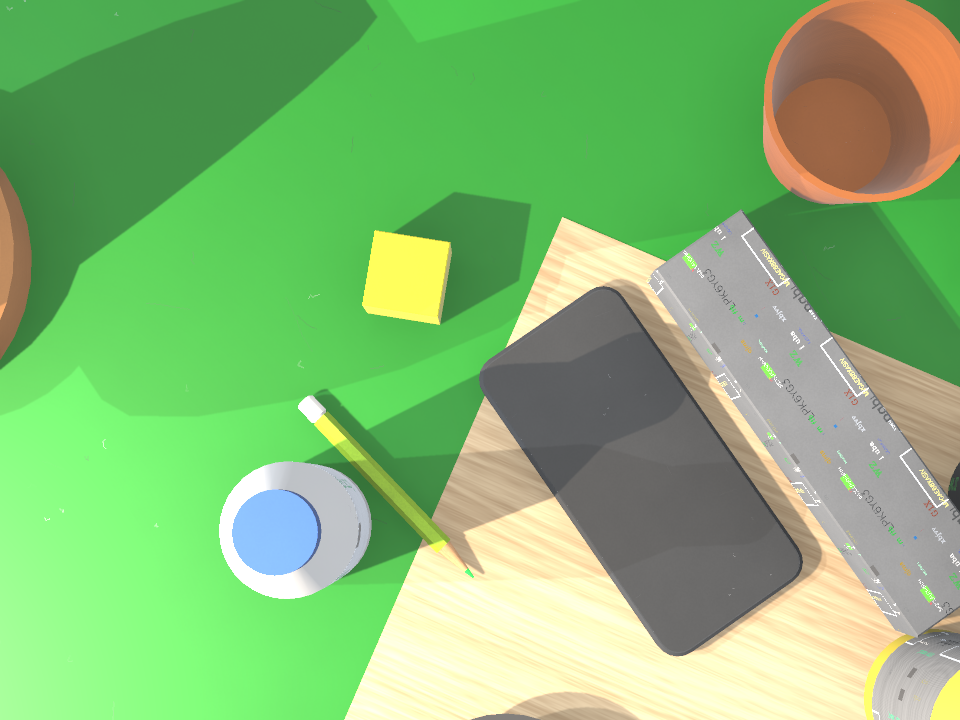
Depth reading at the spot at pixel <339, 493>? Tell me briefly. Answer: Depth: 61.7 cm.
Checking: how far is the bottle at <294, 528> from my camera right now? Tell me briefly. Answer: Depth: 58.2 cm.
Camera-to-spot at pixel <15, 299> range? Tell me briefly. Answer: About 69.2 cm from the camera.
